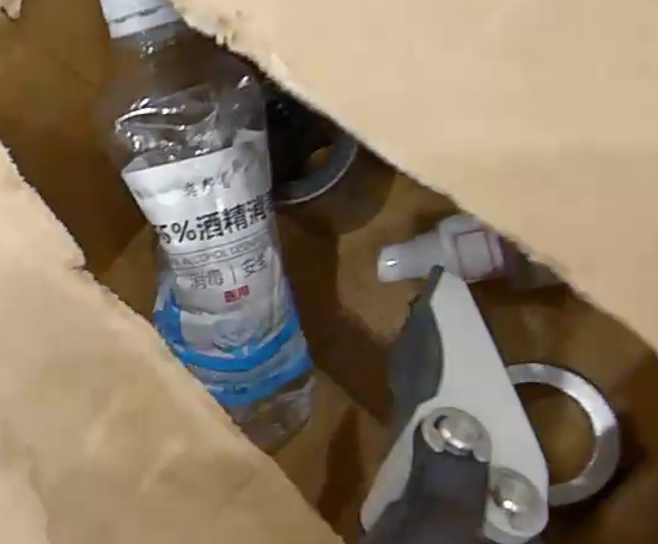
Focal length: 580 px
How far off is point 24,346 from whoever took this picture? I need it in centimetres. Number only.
13.1
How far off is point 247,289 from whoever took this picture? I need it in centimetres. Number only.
19.3
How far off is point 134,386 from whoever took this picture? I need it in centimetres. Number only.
12.4
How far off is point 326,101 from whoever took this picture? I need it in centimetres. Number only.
13.1
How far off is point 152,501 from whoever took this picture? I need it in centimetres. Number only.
11.8
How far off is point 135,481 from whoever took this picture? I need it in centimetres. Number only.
11.9
